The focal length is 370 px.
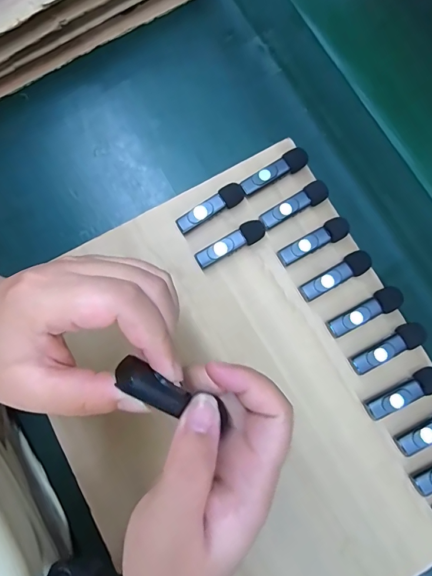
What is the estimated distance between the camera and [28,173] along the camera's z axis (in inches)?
13.20

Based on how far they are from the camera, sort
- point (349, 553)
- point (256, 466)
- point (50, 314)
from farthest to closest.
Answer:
point (349, 553) > point (256, 466) > point (50, 314)

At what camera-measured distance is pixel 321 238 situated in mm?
318

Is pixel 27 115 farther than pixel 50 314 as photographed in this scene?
Yes

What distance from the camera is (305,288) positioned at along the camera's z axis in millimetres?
320

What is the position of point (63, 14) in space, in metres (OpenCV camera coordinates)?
(-0.132, -0.236, 0.294)

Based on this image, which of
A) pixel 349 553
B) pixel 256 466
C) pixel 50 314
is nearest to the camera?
pixel 50 314

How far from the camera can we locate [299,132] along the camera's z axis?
1.094 feet

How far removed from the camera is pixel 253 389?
0.18m

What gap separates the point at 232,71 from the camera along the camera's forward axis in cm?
34.1

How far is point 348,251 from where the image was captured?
1.049 ft

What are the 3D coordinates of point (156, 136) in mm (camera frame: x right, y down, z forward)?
(-56, -142, 334)

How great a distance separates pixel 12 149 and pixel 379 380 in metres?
0.39

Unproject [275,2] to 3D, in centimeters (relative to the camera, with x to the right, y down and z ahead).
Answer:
(6.0, -28.9, 34.9)

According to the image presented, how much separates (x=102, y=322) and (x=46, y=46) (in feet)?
0.99

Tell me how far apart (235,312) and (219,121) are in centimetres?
17.8

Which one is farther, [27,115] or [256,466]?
[27,115]

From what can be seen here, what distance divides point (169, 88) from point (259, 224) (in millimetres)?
160

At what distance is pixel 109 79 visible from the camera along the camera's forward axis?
0.34 meters

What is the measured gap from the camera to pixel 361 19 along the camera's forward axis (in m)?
0.65

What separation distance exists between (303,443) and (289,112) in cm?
28.9

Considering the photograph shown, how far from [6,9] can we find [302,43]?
26.6 centimetres
